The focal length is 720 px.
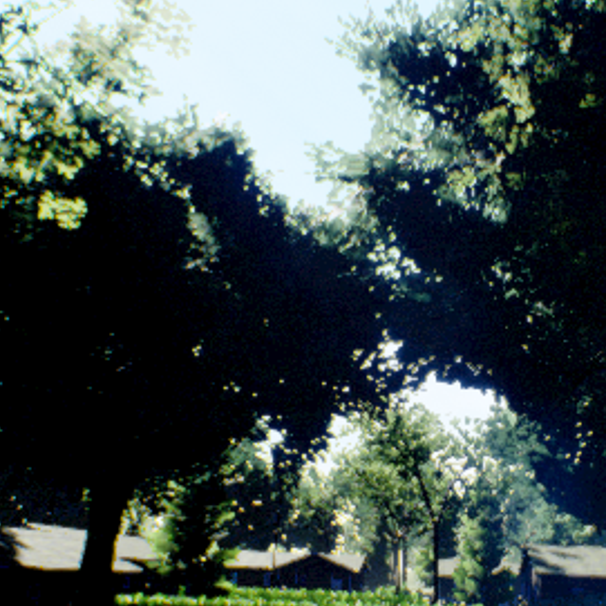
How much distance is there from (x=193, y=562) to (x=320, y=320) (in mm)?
41633

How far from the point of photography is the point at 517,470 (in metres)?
41.4

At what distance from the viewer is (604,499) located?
3944 cm

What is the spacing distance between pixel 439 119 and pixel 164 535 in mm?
51504

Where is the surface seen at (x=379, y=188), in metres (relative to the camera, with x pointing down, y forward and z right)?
(-4.94, 32.61, 3.64)

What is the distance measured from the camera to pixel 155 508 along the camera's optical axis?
143ft

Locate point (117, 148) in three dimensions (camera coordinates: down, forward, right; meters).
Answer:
(-6.89, 37.24, -8.02)

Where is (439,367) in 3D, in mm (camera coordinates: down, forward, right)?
(2740, 29246, 5781)

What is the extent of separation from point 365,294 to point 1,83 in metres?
22.1

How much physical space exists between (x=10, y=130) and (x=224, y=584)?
49.2 m

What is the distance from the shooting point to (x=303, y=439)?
135 ft

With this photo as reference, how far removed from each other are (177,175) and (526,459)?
24614mm

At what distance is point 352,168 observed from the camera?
112 feet

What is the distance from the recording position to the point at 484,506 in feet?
213

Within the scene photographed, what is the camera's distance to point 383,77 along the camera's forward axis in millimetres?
35442

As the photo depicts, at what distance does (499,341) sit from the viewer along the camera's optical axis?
28897 mm

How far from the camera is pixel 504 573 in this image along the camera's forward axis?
70.3 metres
